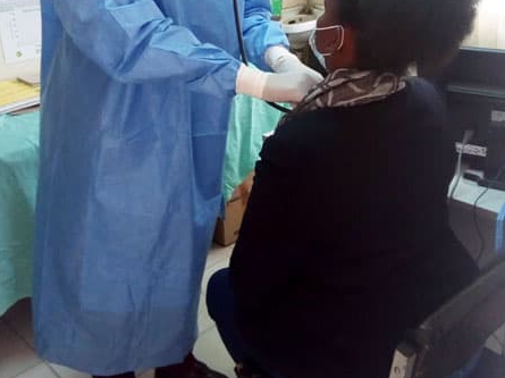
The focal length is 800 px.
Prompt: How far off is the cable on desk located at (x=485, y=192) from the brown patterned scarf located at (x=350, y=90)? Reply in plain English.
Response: My estimate is 51 cm.

